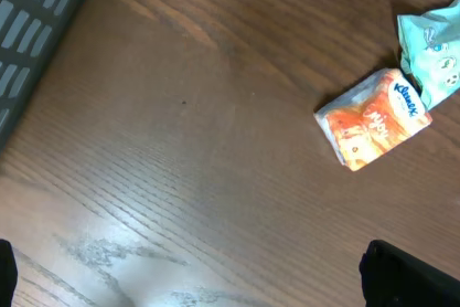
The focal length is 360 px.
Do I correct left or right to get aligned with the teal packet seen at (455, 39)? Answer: Right
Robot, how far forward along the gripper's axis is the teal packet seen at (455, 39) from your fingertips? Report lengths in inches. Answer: About 7.9 inches
